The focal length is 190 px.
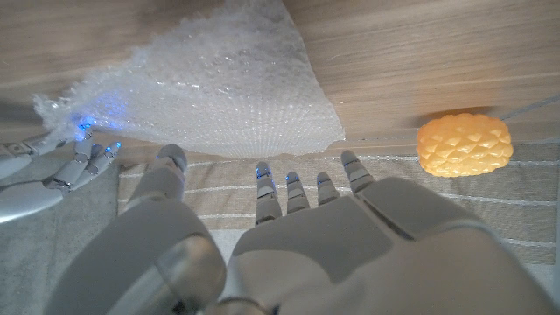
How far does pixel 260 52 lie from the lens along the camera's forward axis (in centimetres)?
14.8

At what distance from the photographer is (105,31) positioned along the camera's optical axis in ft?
0.411

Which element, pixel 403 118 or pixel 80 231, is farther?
pixel 80 231

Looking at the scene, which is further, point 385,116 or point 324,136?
point 324,136

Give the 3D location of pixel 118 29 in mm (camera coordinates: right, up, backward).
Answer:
(-100, 78, -124)

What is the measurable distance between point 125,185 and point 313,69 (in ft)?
3.560

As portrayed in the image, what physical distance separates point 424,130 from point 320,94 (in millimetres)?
187

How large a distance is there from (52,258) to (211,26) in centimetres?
107.5

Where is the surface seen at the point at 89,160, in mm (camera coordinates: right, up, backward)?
(-312, 3, -327)

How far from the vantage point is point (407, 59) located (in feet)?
0.522

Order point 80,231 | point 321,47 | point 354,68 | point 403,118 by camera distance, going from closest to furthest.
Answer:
point 321,47 < point 354,68 < point 403,118 < point 80,231

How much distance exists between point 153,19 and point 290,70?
4.05 inches

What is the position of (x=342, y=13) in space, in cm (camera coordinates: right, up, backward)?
(4.0, 8.1, -11.5)

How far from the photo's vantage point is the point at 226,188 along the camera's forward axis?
2.717ft

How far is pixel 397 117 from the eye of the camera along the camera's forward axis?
0.302 meters

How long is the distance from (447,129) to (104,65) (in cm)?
39.0

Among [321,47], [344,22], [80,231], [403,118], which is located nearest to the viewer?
[344,22]

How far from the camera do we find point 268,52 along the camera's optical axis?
0.489ft

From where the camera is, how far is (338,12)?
11.5 centimetres

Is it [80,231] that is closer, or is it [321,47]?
[321,47]

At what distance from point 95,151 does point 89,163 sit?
0.020 meters

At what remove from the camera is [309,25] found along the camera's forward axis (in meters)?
0.124

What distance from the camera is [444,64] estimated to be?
166mm
